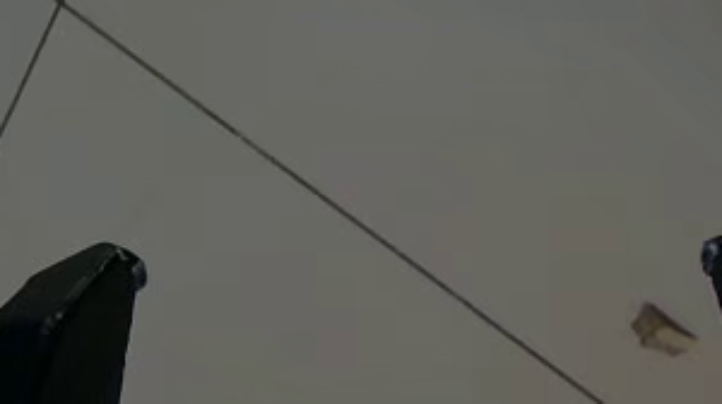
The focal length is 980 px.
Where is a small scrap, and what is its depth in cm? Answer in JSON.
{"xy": [658, 333], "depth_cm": 67.3}
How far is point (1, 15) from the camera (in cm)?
75.3
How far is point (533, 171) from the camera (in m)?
0.657
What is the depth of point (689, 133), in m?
0.625
